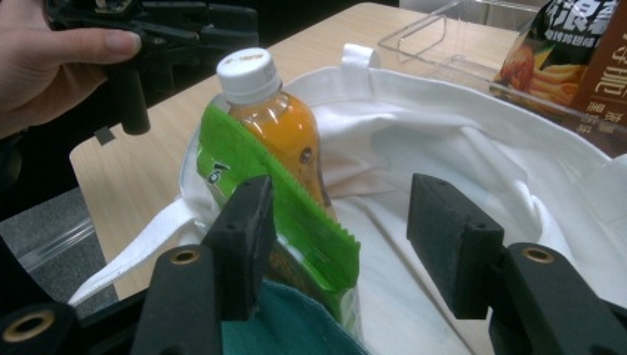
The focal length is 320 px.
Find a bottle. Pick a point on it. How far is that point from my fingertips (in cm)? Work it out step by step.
Where the fingertips would meet: pixel (338, 197), depth ≈ 11.2 cm
Bottle: pixel (277, 117), depth ≈ 17.4 cm
Ahead = object depth − fingertip depth = 17.4 − 11.2 = 6.2 cm
Right of the fingertips ≈ -2.8 cm
Down from the fingertips ≈ -3.9 cm
Straight-line distance = √(ahead² + right² + down²) = √(6.2² + (-2.8)² + (-3.9)²) = 7.8 cm
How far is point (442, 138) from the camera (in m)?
0.248
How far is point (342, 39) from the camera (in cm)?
54.6
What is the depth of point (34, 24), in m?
0.207
